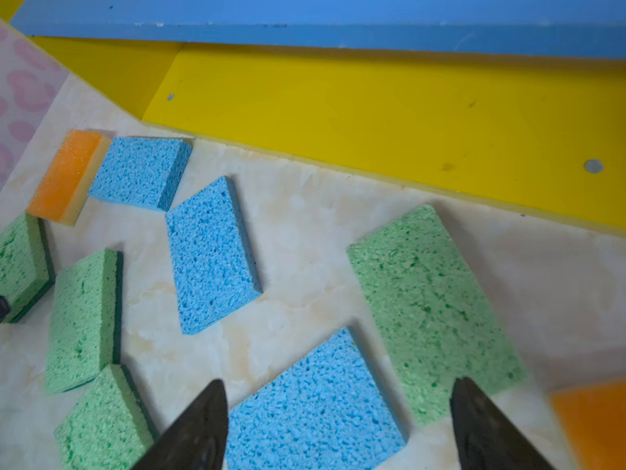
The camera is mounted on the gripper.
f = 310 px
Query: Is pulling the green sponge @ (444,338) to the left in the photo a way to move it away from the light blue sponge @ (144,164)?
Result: no
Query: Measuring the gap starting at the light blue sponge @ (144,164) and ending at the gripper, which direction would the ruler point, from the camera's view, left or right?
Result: right
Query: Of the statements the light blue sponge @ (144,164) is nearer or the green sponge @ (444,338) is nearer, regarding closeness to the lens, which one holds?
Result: the green sponge is nearer
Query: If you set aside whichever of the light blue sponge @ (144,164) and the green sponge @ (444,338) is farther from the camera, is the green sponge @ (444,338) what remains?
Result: yes
